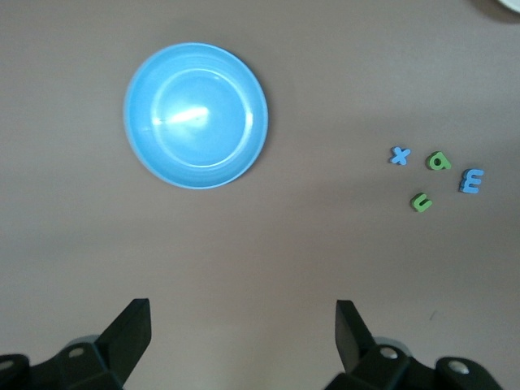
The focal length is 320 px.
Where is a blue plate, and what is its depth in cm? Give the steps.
Location: (196, 106)
Edges: (196, 43), (196, 188)
Size in pixels = 188 − 43 = 145 px
Real size ≈ 19.7 cm
Depth = focal length × real size ÷ size in pixels = 320 × 19.7 ÷ 145 = 43.5 cm
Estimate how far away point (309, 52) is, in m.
0.439
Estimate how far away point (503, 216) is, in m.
0.496
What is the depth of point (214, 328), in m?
0.551
